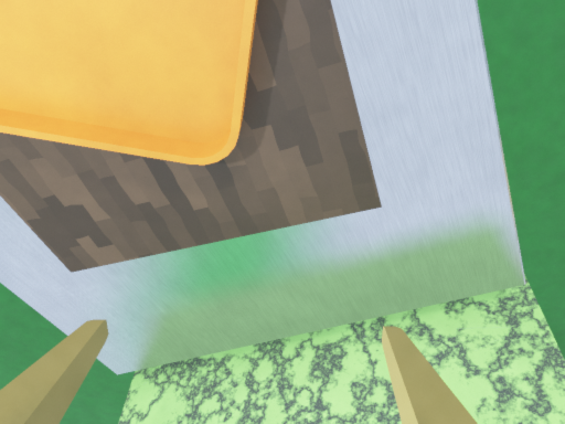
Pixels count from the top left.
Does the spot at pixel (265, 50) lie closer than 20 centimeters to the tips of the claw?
No
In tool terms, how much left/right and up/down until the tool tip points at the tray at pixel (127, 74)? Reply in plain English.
13.0 centimeters to the left and 3.1 centimeters up to line up with the tray.
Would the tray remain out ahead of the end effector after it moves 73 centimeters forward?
No
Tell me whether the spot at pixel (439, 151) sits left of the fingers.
No
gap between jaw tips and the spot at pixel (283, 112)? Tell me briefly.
Roughly 32.3 centimeters.
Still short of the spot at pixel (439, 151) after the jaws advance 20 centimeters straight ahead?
Yes
